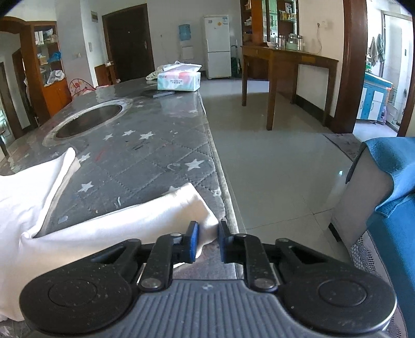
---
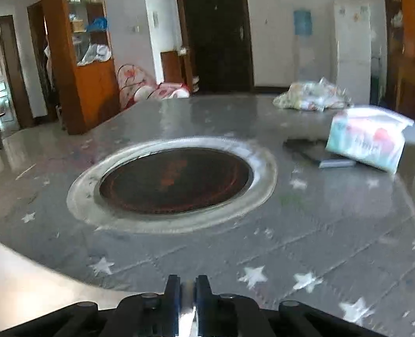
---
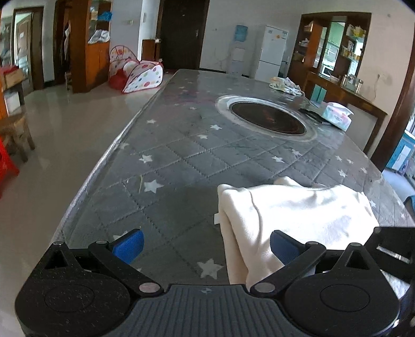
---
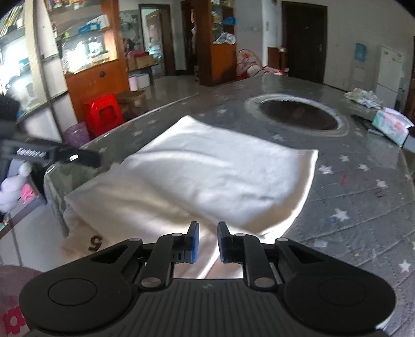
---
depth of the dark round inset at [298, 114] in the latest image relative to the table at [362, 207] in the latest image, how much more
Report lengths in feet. roughly 0.8 ft
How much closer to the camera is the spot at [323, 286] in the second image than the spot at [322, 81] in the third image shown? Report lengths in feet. 4.9 ft
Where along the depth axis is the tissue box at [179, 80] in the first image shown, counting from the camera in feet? roughly 1.7 ft
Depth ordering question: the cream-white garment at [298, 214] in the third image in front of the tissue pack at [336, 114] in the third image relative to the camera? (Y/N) Y
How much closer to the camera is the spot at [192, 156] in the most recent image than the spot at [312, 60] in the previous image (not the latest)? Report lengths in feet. 9.7 ft
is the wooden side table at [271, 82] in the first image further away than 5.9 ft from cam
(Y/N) N
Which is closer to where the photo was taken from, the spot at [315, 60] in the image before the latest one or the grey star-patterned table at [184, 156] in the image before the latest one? the grey star-patterned table at [184, 156] in the image before the latest one
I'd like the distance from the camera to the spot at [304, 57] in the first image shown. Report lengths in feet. roughly 4.2 ft
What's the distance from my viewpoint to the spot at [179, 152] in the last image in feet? roughly 1.0 ft
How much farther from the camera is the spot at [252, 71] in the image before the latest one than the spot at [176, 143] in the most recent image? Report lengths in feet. 11.4 ft
